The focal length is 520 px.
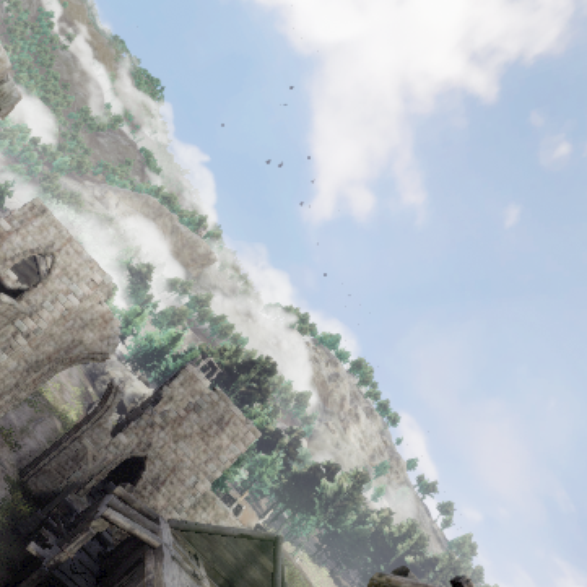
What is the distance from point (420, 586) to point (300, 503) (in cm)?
6186

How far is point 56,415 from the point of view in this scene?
141 feet

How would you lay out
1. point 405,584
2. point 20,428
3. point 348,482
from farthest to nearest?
point 348,482 → point 20,428 → point 405,584

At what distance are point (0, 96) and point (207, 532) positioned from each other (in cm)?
2085

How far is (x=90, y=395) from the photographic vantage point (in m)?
61.4

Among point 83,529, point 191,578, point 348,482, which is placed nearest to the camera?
point 191,578

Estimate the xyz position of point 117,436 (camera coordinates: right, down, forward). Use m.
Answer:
(-10.04, 8.39, 30.40)

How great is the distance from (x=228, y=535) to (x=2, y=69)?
21.9 m

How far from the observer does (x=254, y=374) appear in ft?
258

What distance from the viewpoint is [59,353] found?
3016 centimetres

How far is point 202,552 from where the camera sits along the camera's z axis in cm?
2407

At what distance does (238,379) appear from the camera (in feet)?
244

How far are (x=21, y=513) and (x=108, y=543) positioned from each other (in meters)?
4.63

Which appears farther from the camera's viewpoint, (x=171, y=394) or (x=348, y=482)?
(x=348, y=482)

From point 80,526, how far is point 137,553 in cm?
257

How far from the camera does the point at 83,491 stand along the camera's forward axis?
2957cm

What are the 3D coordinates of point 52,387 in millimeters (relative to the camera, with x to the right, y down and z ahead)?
(-21810, 8846, 48814)

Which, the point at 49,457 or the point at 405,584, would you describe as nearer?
the point at 405,584

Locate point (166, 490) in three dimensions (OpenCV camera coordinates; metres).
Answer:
(-7.44, 11.79, 30.83)

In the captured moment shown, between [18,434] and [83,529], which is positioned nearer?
[83,529]

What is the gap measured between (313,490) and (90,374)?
113 feet

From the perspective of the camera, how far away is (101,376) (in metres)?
69.3

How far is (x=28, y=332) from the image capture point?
29.4 metres
